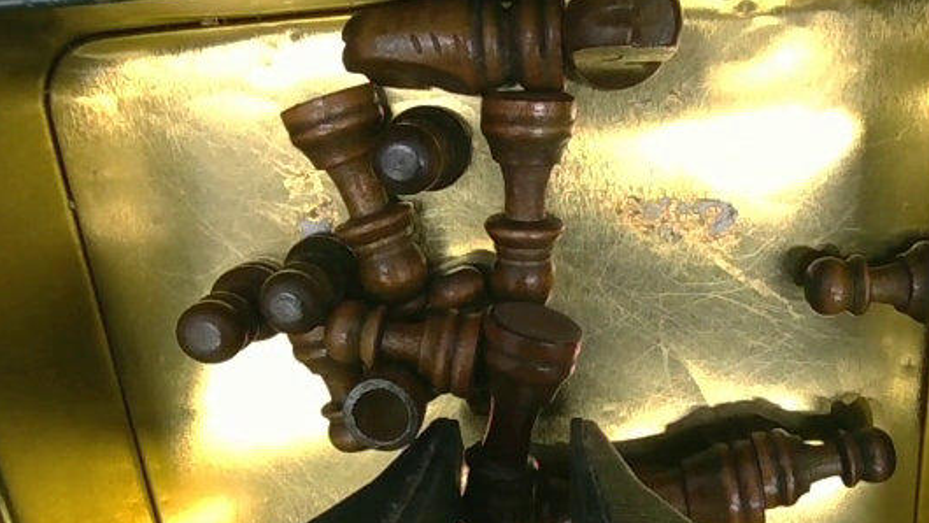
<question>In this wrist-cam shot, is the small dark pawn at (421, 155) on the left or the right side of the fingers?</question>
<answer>Left.</answer>
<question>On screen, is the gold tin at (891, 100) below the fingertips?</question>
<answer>No.</answer>
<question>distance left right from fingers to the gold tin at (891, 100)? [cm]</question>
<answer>7.1cm right.</answer>
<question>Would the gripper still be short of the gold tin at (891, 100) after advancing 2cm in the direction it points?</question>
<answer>Yes.</answer>
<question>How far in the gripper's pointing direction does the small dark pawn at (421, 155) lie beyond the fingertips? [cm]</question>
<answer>1.9cm.</answer>
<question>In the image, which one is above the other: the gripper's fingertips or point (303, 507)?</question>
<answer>The gripper's fingertips.</answer>
